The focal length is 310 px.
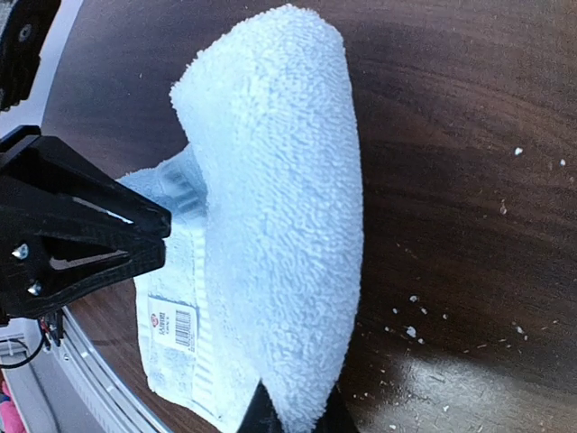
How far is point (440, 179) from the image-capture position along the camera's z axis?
0.390 ft

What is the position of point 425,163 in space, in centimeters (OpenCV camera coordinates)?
(5.7, -2.2, 12.2)

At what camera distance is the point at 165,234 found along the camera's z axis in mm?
137

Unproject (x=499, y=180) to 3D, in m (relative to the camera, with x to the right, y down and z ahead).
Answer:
(0.086, -0.014, 0.106)

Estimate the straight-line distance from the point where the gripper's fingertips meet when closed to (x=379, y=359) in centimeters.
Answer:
5.6

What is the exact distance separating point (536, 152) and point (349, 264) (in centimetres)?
10.1

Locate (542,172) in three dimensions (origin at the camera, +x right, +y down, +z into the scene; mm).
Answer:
(103, -17, 96)

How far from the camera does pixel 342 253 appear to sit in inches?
2.62

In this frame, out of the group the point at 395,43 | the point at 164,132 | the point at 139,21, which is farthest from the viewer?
the point at 139,21

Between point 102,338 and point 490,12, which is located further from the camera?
point 102,338

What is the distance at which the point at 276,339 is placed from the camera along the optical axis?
6.4 cm

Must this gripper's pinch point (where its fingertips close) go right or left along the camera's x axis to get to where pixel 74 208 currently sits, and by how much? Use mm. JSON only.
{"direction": "left", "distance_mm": 86}

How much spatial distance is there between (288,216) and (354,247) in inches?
0.65

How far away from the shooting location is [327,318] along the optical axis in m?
0.064

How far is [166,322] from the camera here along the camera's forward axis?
0.553 ft

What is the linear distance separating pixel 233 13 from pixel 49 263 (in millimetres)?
192

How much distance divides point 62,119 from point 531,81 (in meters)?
0.512

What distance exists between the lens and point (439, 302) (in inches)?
4.64

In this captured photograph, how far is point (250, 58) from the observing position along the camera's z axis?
0.072 meters

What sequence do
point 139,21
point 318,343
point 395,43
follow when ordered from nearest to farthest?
point 318,343
point 395,43
point 139,21

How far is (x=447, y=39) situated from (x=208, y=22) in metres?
0.168

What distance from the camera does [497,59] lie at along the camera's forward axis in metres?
0.104

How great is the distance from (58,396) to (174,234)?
54.2 cm

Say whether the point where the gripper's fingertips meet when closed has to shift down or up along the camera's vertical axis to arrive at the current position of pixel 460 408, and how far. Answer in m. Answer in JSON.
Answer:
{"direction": "down", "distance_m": 0.036}

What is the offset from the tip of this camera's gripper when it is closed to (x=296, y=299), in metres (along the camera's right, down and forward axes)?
(-0.001, -0.036, -0.027)

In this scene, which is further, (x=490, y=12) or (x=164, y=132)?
(x=164, y=132)
